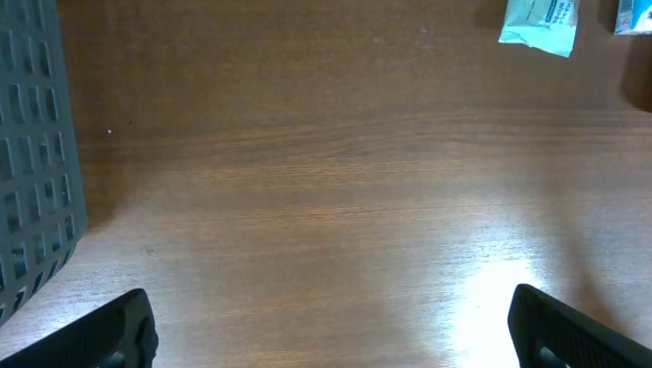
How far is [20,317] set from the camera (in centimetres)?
39.3

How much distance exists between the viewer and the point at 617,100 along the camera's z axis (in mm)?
391

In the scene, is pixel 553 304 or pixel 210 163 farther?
pixel 210 163

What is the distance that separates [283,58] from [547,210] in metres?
0.34

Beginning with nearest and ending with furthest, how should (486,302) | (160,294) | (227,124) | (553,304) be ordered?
(553,304), (227,124), (160,294), (486,302)

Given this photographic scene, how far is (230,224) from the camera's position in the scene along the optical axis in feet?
1.28

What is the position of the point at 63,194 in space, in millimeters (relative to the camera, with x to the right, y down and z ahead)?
(-240, 9, 333)

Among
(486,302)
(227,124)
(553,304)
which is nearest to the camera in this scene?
(553,304)

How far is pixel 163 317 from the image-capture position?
0.40m

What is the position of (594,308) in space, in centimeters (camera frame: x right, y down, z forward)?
(33.3, 15.4, 43.9)

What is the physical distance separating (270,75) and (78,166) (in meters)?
0.21

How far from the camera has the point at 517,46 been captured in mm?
373

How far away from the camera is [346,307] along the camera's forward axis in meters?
0.42

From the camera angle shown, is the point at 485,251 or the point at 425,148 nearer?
the point at 425,148

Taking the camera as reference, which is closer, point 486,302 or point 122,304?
point 122,304

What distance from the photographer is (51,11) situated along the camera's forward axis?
328 millimetres

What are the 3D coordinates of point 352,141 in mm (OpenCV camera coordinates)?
(28, -45, 381)

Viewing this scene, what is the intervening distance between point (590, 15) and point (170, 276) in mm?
530

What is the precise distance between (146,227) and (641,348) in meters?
0.40

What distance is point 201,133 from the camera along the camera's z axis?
370 millimetres

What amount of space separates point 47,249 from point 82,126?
126 millimetres

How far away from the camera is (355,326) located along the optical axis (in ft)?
1.38

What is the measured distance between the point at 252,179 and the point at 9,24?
22.3 centimetres
